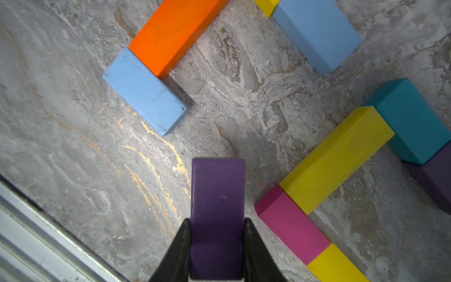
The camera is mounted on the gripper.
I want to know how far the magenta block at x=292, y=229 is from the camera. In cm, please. Approximately 13.0 cm.
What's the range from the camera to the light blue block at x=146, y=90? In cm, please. Approximately 11.7 cm.
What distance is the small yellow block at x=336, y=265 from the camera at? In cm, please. Approximately 13.4 cm.
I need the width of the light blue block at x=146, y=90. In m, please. Approximately 0.028 m.
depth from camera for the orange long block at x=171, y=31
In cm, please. Approximately 11.3 cm.
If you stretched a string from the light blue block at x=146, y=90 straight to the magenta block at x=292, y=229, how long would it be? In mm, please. Approximately 155 mm.
